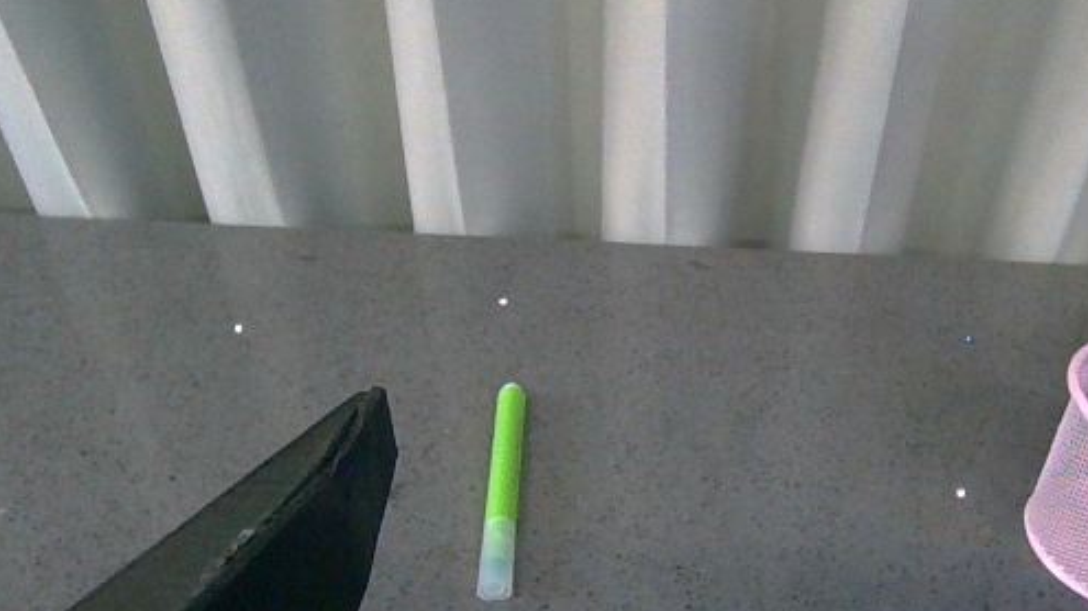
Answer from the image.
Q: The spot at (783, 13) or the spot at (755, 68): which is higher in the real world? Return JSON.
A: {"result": "spot at (783, 13)"}
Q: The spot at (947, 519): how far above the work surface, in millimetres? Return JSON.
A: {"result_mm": 0}
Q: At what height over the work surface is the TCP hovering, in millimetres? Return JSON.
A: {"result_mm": 275}
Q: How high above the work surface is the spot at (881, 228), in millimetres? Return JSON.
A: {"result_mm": 23}
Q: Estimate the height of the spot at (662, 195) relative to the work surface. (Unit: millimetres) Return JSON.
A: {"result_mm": 46}
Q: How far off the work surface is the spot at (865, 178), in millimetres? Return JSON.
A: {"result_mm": 69}
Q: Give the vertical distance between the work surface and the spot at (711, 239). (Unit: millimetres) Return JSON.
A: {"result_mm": 0}
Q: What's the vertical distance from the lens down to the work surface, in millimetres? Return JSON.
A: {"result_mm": 344}
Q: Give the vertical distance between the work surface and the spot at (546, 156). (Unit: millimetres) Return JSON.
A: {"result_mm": 55}
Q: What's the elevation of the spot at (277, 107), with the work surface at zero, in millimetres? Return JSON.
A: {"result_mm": 98}
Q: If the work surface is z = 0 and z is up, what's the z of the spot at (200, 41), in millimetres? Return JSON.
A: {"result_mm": 153}
